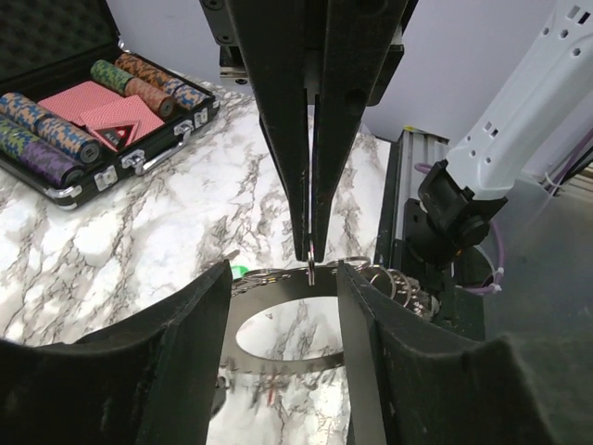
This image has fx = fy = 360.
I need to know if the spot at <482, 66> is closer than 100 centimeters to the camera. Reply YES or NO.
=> YES
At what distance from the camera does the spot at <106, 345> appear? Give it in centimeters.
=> 6.6 centimeters
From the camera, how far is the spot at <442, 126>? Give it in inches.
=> 27.4 inches
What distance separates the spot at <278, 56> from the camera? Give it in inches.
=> 4.3 inches
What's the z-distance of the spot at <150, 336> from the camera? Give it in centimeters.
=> 7.5 centimeters
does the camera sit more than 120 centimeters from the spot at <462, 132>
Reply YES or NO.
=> NO
